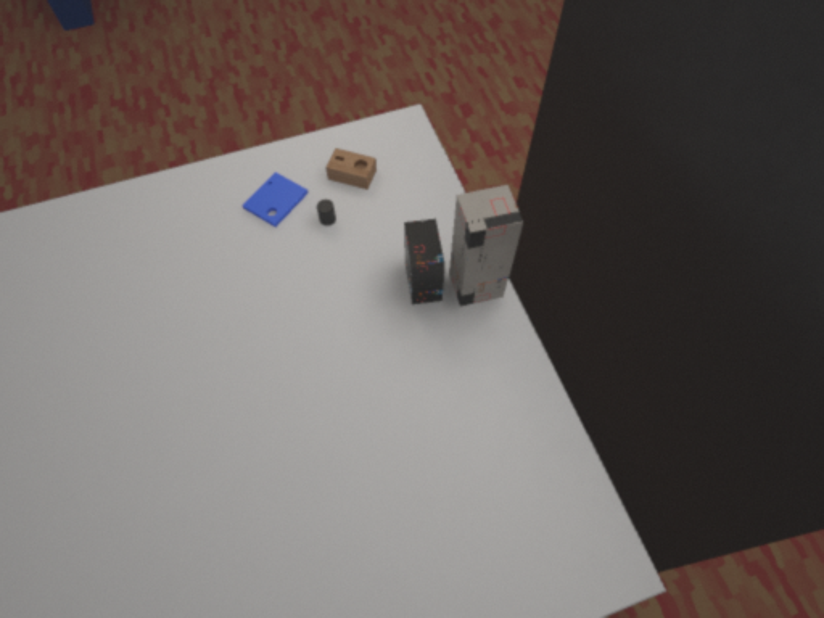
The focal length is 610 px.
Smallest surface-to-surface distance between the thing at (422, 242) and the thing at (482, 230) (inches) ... 0.7 inches
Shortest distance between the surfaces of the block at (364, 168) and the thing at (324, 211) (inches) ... 2.6 inches
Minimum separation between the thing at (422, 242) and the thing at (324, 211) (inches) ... 5.5 inches
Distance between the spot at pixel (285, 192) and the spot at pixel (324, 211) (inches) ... 4.0 inches
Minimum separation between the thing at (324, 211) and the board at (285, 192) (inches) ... 1.9 inches
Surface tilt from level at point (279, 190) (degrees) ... 1°
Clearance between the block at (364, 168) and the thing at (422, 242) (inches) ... 6.3 inches
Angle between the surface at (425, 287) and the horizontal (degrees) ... 90°
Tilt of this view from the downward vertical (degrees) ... 28°
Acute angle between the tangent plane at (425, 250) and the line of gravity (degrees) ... 90°
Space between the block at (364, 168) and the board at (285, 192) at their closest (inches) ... 1.7 inches
